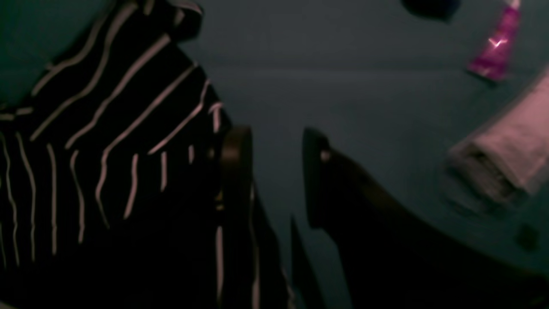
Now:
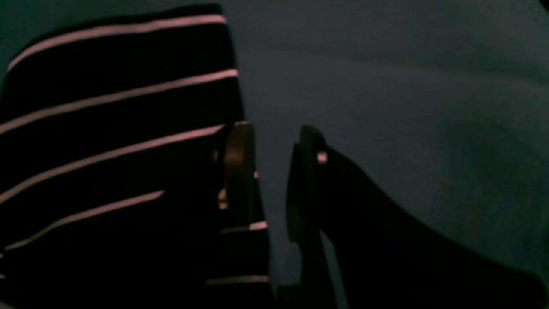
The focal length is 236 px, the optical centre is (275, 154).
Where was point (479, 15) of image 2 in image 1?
[362, 33]
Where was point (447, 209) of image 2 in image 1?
[353, 152]
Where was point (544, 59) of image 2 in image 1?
[409, 55]
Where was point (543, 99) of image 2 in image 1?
[412, 79]
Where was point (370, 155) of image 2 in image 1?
[299, 119]
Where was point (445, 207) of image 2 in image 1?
[351, 151]
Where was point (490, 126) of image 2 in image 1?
[377, 98]
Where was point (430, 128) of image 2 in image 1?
[337, 101]
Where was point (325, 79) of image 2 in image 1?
[270, 75]
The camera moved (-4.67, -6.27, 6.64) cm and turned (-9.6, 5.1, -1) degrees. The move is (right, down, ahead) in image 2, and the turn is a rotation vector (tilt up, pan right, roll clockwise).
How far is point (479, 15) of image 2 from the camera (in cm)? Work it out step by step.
Match in image 1: (362, 33)
Lens distortion: small
Without the rotation = (362, 33) rotated by (9.6, -5.1, 1) degrees = (349, -16)
Shift in x = 349 - 479 = -130 px
Pixels from centre = 349 - 275 = 74 px
Depth = (focal length * move right - pixels from centre * move ahead) / shift = (236 * (-4.67) - 74 * 6.64) / (-130) = (-1102.12 - 491.36) / (-130) = -1593.48 / (-130) = 12.3 cm
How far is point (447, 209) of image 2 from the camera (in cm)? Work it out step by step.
Match in image 1: (353, 152)
Lens distortion: small
Without the rotation = (353, 152) rotated by (9.6, -5.1, 1) degrees = (332, 114)
Shift in x = 332 - 447 = -115 px
Pixels from centre = 332 - 275 = 57 px
Depth = (focal length * move right - pixels from centre * move ahead) / shift = (236 * (-4.67) - 57 * 6.64) / (-115) = (-1102.12 - 378.48) / (-115) = -1480.6 / (-115) = 12.9 cm
